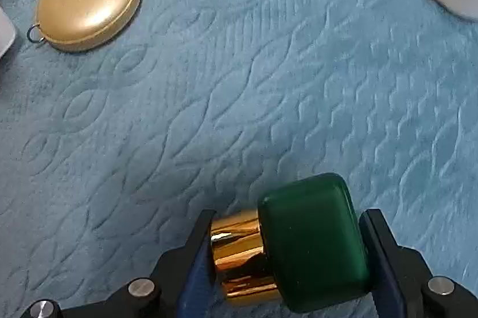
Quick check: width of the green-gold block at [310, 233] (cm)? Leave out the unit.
2.5
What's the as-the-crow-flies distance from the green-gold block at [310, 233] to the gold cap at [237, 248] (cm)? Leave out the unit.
2.0
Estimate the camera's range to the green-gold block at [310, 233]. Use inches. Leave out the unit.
3.4
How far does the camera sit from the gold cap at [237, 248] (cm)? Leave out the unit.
9.0
